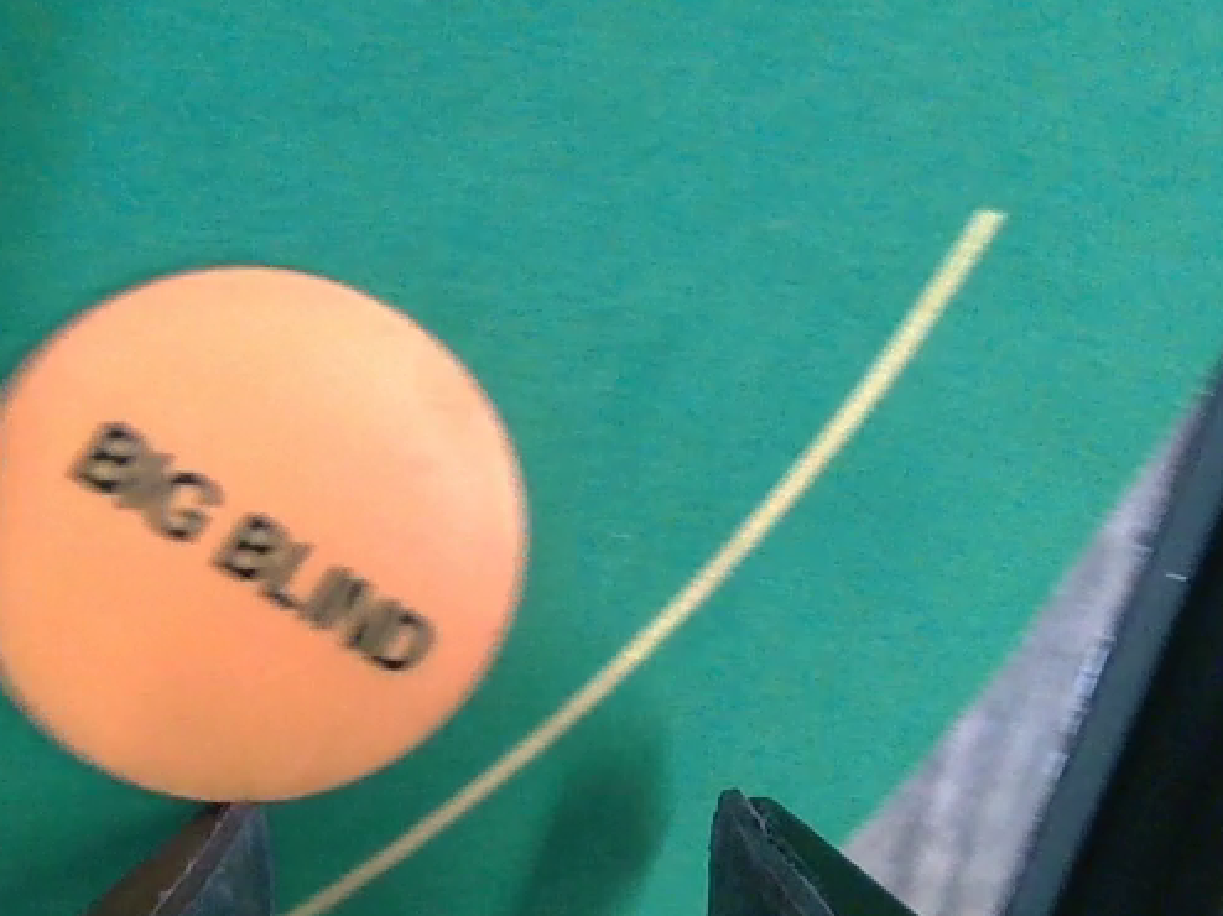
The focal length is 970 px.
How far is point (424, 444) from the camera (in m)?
0.088
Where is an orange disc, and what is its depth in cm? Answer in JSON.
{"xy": [243, 508], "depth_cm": 8.6}
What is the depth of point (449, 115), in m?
0.086
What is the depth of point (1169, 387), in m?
0.110
